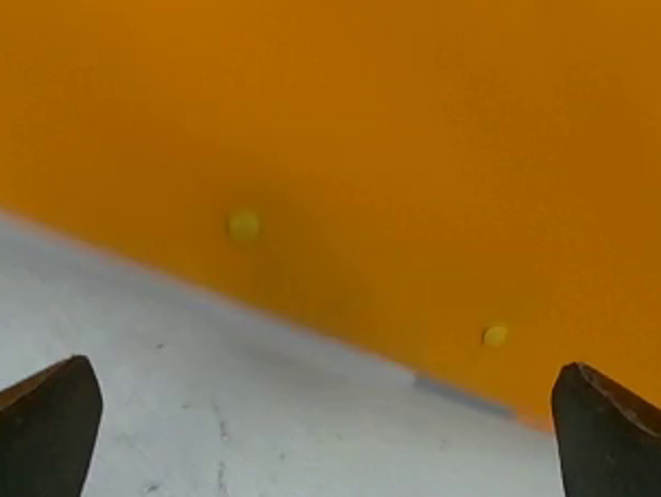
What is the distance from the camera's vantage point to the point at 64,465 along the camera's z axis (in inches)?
5.34

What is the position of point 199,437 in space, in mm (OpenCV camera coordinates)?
(-49, 71, 322)

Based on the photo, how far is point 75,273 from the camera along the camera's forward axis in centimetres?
31.8

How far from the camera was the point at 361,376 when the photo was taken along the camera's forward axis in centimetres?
32.7

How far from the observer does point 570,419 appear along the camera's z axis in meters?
0.139

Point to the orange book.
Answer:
[382, 14]

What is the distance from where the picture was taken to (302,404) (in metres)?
0.325

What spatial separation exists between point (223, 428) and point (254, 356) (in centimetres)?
3.0

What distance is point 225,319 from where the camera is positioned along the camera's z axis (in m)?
0.322

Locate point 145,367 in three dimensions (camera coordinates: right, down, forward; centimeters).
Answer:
(-6.9, 4.5, 32.0)

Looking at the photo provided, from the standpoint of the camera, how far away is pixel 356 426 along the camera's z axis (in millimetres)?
327

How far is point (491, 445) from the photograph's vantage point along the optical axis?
13.03 inches
